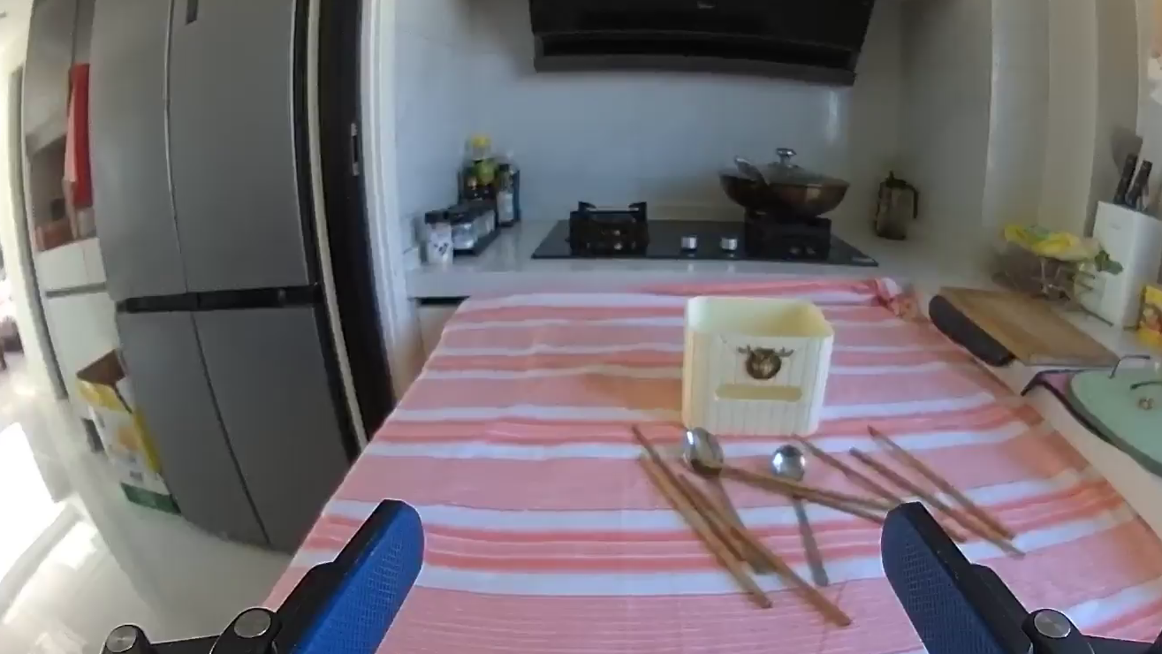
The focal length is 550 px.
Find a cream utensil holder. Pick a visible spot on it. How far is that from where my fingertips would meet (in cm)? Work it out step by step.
Where the fingertips would meet: at (648, 492), depth ≈ 13.1 cm
Cream utensil holder: at (755, 353), depth ≈ 57.5 cm
Ahead = object depth - fingertip depth = 57.5 - 13.1 = 44.4 cm
Right of the fingertips ≈ 11.2 cm
Down from the fingertips ≈ -3.1 cm
Straight-line distance = √(ahead² + right² + down²) = √(44.4² + 11.2² + (-3.1)²) = 45.9 cm
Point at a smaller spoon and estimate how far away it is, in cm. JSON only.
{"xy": [789, 461], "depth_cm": 54.5}
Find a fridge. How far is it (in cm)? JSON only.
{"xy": [201, 147], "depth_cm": 83.2}
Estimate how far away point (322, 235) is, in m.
0.912
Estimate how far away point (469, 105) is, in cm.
137.0
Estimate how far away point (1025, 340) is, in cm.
70.2
